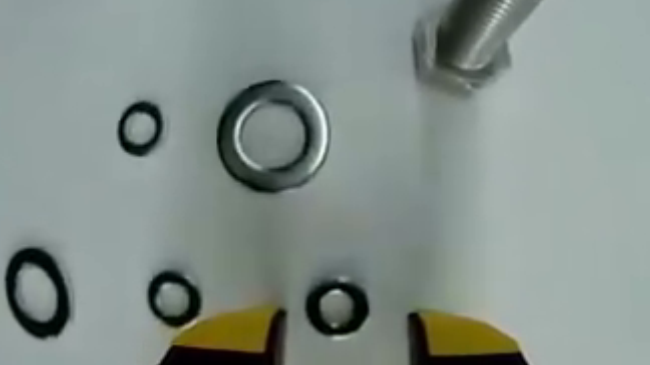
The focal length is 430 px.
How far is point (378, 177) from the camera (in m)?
0.133
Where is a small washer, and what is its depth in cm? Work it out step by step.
Position in the image: (338, 305)
Opposite edges: (305, 307), (368, 307)
Apparent size = 368 − 305 = 63 px
Actual size ≈ 1.9 cm
Depth = focal length × actual size / apparent size = 430 × 1.9 / 63 = 13.0 cm
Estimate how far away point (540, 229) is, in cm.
12.8
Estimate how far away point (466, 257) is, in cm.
12.7
